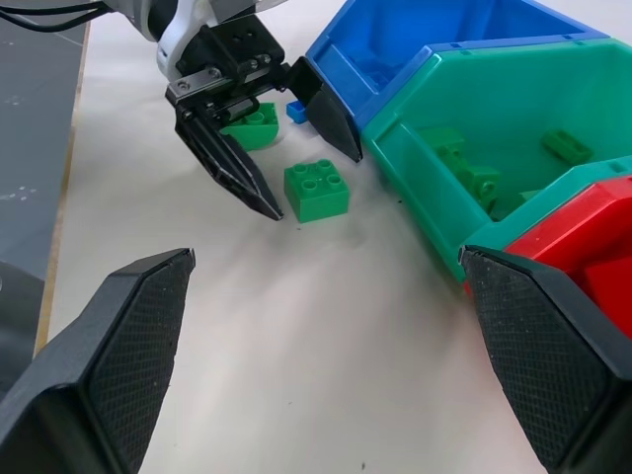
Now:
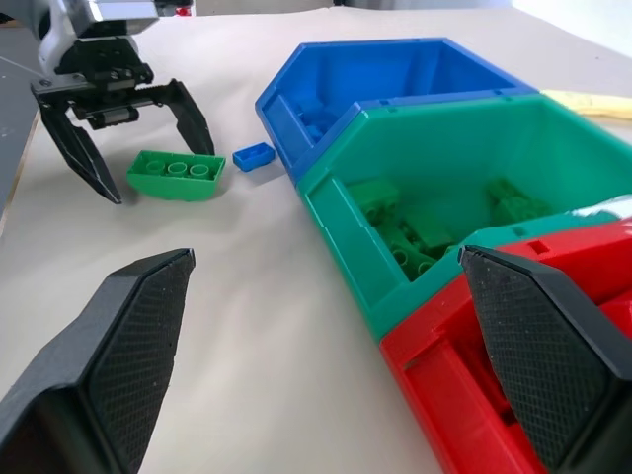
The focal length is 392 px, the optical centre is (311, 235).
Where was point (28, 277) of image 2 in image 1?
[101, 223]
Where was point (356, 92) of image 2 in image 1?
[410, 40]
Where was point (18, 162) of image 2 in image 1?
[71, 113]
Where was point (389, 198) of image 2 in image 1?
[456, 146]
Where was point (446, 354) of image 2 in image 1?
hidden
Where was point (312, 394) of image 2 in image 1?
[395, 331]
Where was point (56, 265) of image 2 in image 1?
[126, 211]
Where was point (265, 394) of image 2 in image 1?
[349, 331]
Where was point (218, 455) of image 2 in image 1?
[313, 385]
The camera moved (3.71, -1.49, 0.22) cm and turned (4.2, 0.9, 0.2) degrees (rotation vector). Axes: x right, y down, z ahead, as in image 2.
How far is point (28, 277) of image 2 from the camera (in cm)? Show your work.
In image 1: (101, 223)
Lens distortion: small
Without the rotation = (101, 223) rotated by (-4.2, -0.9, -0.2) degrees = (93, 253)
Parallax in x = 93 - 28 = 65 px
Pixels from centre = 93 - 311 = -218 px
Depth = (focal length · move right - pixels from centre · move ahead) / parallax = (392 · 3.71 - (-218) · 0.22) / 65 = (1454.32 - (-47.96)) / 65 = 1502.28 / 65 = 23.1 cm
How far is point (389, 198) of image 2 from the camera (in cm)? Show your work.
In image 1: (456, 146)
Lens distortion: small
Without the rotation = (456, 146) rotated by (-4.2, -0.9, -0.2) degrees = (447, 176)
Parallax in x = 447 - 389 = 58 px
Pixels from centre = 447 - 311 = 136 px
Depth = (focal length · move right - pixels from centre · move ahead) / parallax = (392 · 3.71 - 136 · 0.22) / 58 = (1454.32 - 29.92) / 58 = 1424.4 / 58 = 24.6 cm
